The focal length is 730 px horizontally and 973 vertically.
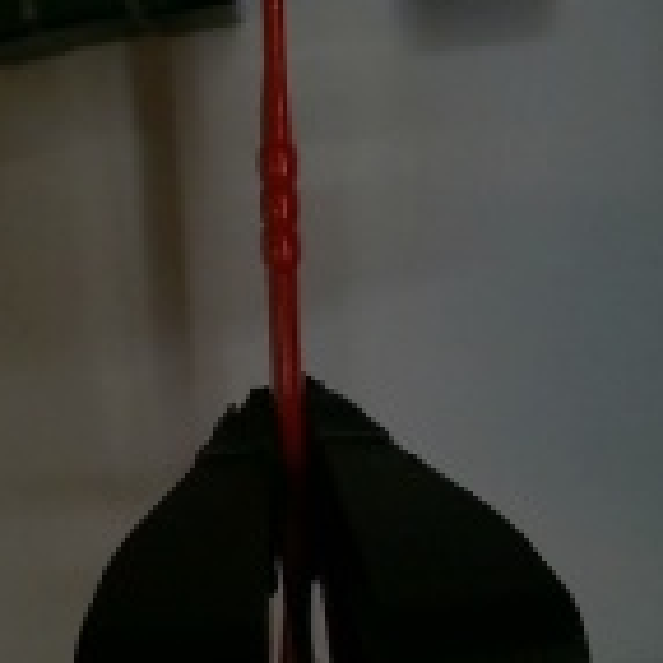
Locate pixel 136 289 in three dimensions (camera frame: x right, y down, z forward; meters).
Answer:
(-0.052, -0.008, 0.189)

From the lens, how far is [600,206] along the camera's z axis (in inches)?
7.77

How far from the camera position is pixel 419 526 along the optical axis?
0.091 m

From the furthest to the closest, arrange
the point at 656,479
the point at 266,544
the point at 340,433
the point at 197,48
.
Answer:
the point at 656,479, the point at 197,48, the point at 340,433, the point at 266,544

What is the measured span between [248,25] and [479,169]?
0.215 feet

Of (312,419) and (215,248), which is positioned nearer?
(312,419)

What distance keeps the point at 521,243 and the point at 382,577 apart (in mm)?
128

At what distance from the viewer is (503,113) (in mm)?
191

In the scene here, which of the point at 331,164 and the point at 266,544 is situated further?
the point at 331,164

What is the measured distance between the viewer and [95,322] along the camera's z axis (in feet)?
0.623

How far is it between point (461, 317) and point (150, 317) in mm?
83

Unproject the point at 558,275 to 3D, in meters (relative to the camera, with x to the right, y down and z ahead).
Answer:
(0.060, -0.011, 0.199)

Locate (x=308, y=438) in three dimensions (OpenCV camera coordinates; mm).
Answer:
(-4, 13, 116)

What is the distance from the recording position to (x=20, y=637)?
0.204 meters

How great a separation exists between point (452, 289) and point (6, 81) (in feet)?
0.402

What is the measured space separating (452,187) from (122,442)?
0.102m

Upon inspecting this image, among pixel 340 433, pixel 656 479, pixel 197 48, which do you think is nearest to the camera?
pixel 340 433

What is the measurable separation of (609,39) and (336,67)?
69 millimetres

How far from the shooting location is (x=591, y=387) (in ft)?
0.675

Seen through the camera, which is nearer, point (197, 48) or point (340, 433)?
point (340, 433)

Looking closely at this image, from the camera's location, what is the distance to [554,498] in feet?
0.690

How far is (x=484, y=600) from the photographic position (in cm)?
7.8

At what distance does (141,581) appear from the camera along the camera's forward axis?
0.081 meters
